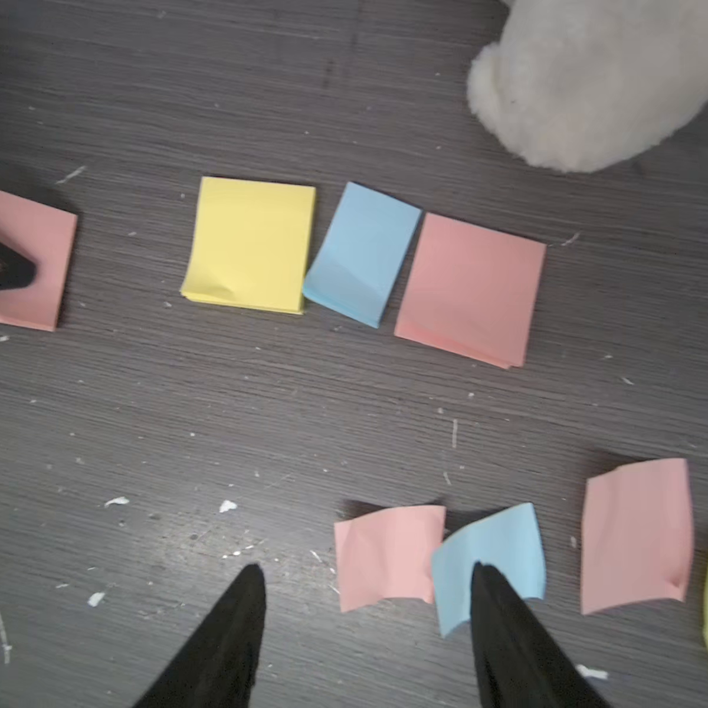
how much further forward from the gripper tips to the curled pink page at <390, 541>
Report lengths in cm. 11.1 cm
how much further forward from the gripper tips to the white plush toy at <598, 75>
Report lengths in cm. 15.1 cm
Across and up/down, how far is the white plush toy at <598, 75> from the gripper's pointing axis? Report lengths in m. 0.099 m to the right and 0.115 m up
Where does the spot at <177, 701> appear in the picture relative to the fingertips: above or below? below
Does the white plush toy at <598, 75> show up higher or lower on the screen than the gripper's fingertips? higher
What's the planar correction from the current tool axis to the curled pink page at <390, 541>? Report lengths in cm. 0.8 cm to the right and 11.8 cm down
